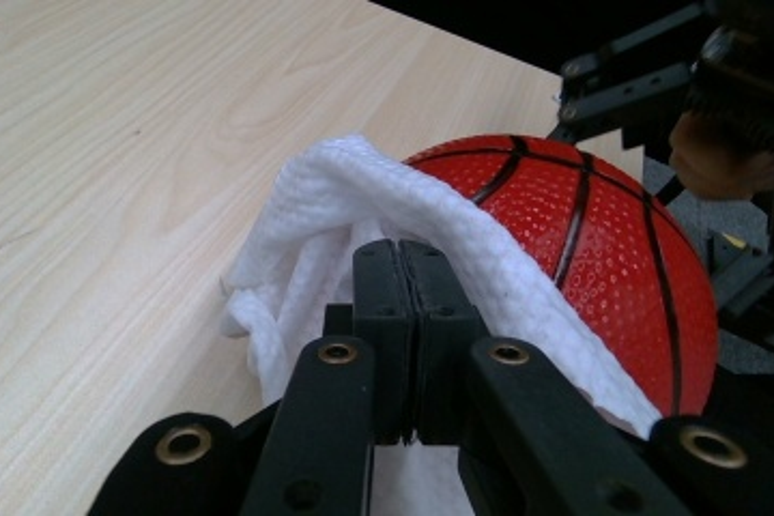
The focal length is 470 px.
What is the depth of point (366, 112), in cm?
32.0
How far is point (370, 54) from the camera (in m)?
0.363
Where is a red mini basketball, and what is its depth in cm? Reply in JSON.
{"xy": [605, 241], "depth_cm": 11.7}
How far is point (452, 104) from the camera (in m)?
0.344
